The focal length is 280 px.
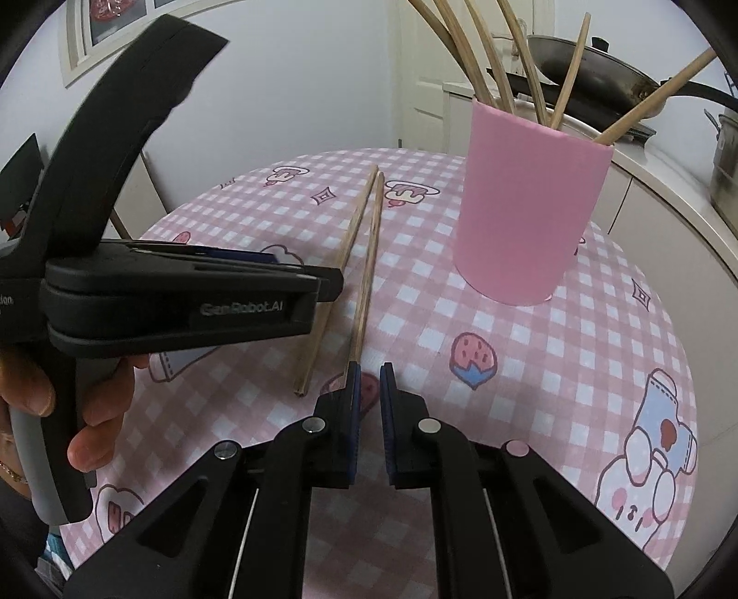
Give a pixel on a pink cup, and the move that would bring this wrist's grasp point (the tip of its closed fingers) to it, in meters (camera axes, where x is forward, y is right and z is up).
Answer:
(526, 208), offset (-0.017, 0.073, 0.080)

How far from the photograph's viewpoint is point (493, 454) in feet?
0.226

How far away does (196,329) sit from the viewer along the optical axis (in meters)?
0.063

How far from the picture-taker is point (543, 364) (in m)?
0.132

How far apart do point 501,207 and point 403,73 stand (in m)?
1.513

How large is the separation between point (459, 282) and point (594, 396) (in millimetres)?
111

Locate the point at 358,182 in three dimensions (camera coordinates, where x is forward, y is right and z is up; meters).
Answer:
(0.268, -0.009, 0.118)

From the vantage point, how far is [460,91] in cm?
40.6

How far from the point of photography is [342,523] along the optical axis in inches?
3.65

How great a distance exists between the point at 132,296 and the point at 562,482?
11.1 cm

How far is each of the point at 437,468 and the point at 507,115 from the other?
130 mm

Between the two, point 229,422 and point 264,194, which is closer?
point 229,422

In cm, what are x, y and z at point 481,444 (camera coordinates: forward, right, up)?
(7.3, 3.4, -4.3)

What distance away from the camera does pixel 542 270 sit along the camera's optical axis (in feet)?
0.446

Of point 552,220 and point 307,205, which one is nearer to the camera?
point 552,220

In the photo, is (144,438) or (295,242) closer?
(144,438)

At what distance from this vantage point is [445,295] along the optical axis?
0.553ft

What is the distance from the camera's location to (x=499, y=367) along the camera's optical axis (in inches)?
5.31

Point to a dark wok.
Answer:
(600, 79)
